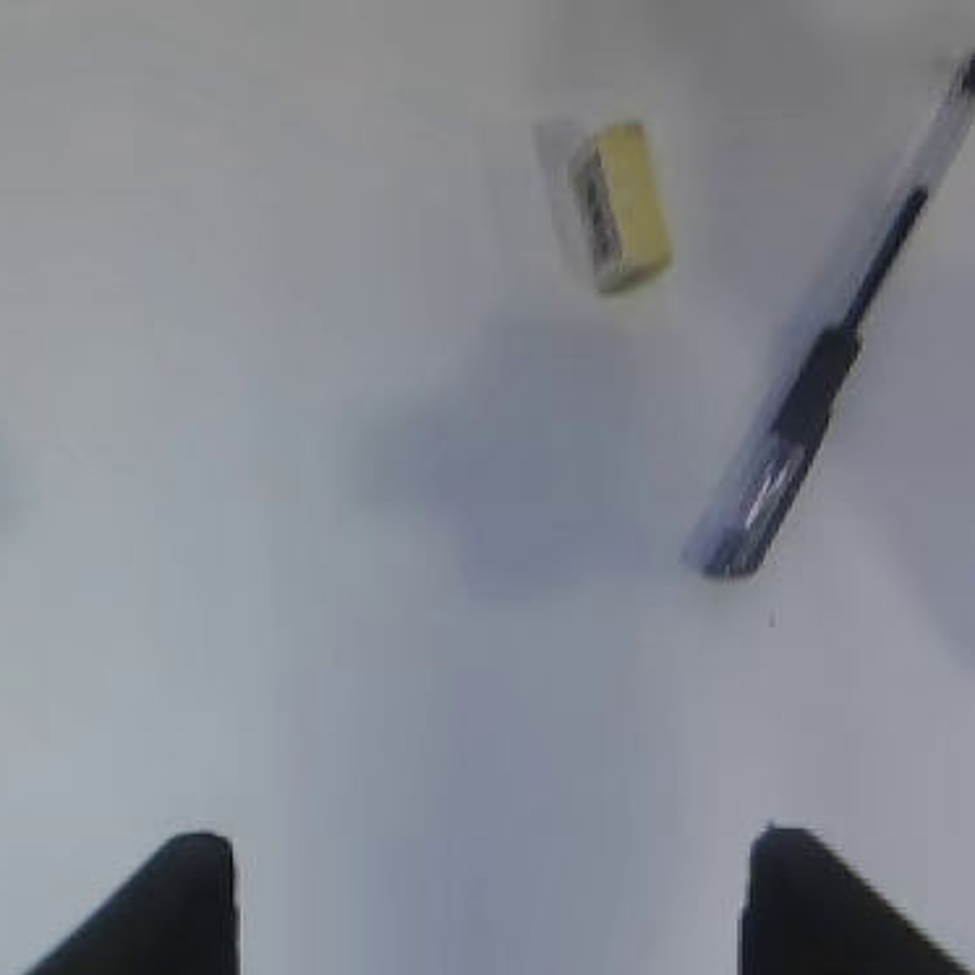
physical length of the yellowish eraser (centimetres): 3.5
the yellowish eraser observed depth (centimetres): 29.2
